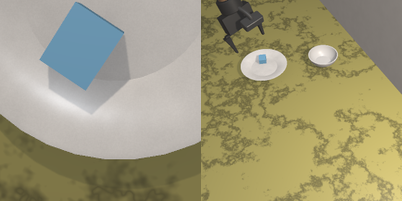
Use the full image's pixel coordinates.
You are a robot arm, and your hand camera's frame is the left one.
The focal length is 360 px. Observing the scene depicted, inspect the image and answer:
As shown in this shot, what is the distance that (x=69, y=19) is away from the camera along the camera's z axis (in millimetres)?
158

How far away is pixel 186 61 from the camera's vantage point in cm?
17.5

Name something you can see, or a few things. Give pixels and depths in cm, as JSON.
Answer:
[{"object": "block", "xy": [81, 45], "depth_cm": 16.0}]

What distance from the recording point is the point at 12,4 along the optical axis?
0.572 feet

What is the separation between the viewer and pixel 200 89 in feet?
0.564
